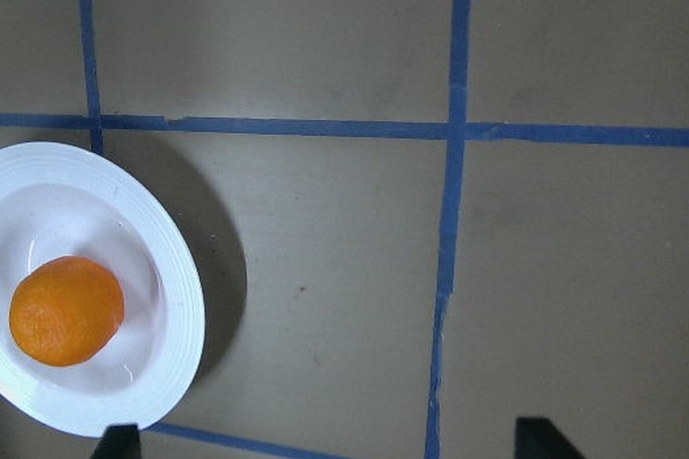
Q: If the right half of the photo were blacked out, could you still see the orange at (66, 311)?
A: yes
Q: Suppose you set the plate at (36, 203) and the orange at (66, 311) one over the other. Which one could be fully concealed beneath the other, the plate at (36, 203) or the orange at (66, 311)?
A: the orange
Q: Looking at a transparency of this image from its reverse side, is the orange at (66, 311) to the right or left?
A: right
